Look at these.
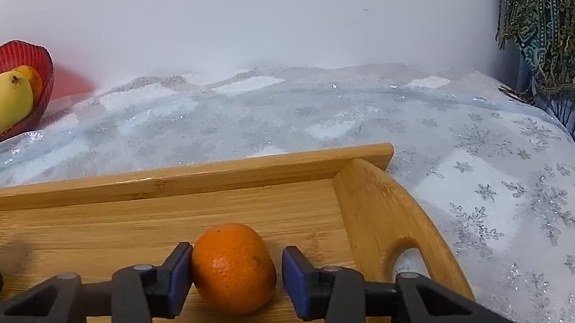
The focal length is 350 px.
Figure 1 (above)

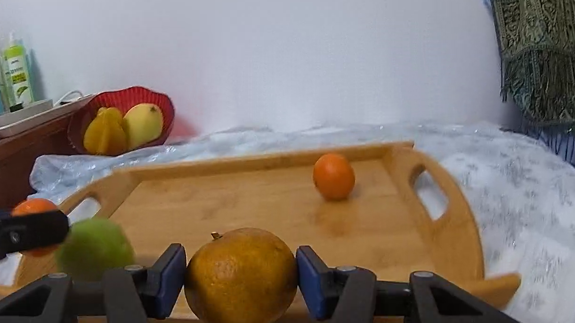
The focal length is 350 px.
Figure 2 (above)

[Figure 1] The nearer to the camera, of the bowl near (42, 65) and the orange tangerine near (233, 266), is the orange tangerine.
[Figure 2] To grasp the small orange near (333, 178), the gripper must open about 0.038 m.
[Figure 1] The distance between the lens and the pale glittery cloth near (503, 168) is 0.218 m.
